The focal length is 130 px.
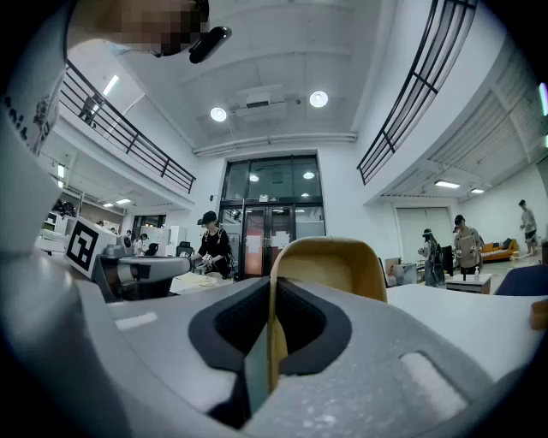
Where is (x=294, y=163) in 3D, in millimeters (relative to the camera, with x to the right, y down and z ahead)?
(799, -1835, 4503)

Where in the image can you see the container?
(330, 265)

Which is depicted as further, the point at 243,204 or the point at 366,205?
the point at 243,204

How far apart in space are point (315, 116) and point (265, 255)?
496.6 centimetres

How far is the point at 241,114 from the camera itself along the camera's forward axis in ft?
11.445

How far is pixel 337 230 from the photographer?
3338 millimetres

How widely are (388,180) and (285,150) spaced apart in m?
3.279

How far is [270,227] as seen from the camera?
3.973 meters

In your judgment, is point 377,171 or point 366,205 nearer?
point 377,171

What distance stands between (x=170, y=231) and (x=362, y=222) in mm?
6183

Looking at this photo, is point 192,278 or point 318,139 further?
point 318,139

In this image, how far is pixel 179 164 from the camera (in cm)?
385.1

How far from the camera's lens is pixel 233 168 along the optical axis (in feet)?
16.143

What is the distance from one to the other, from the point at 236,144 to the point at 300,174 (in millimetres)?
2564

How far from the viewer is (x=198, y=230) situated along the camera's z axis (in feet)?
13.327

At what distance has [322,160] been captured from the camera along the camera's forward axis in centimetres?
397.4

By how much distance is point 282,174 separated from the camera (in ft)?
14.683

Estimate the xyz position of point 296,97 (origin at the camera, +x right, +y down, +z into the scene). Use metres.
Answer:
(0.751, -3.683, 3.263)
